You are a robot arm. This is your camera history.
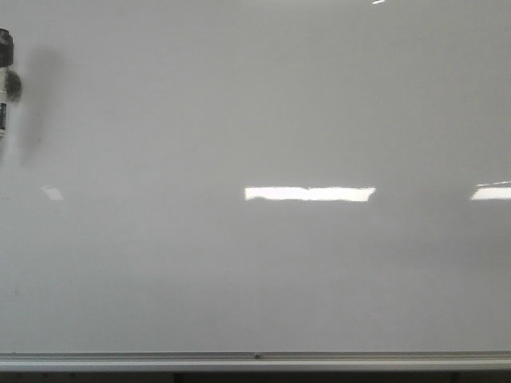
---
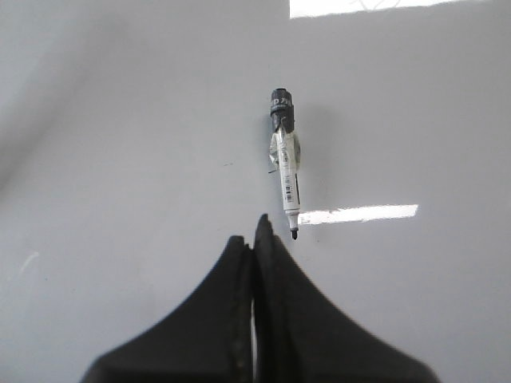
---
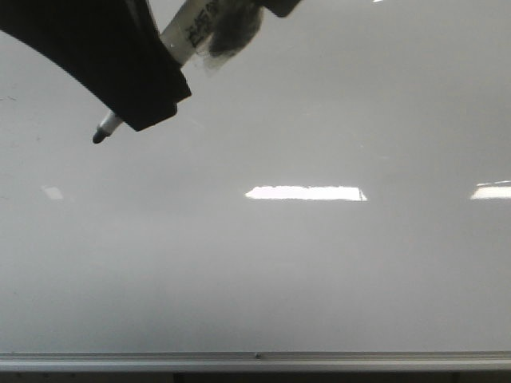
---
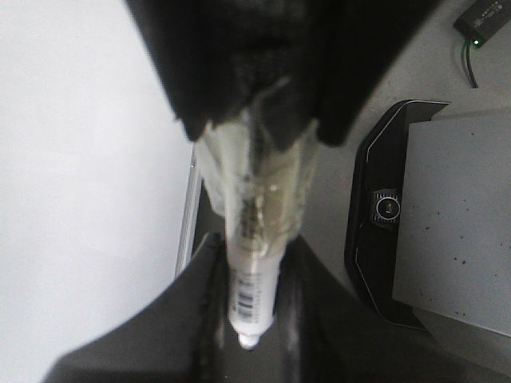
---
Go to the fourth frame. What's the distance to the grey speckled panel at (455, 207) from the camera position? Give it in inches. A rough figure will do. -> 25
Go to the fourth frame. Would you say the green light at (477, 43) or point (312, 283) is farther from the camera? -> green light at (477, 43)
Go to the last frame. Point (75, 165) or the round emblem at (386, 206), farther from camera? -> round emblem at (386, 206)
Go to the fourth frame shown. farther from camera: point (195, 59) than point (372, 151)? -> No.
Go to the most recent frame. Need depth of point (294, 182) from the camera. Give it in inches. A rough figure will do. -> 3
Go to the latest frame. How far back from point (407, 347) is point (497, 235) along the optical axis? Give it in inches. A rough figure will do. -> 19
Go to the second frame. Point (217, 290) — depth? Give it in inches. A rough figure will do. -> 3
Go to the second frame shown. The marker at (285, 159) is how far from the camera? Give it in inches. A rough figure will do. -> 14
